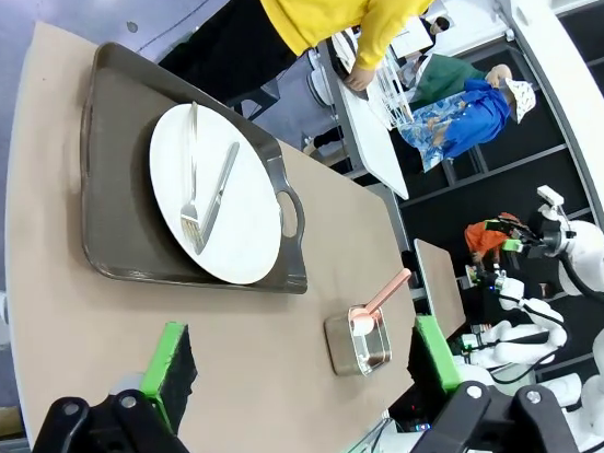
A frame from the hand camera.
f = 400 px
| the point at x=464, y=42 distance from lens (feet) | 12.4 |
| lens-to-point at x=513, y=359 distance (feet) | 5.9 |
| the point at x=308, y=91–the point at x=14, y=311 distance (feet) | 12.2 |
| depth of the point at x=278, y=124 (feet) | 9.5 |
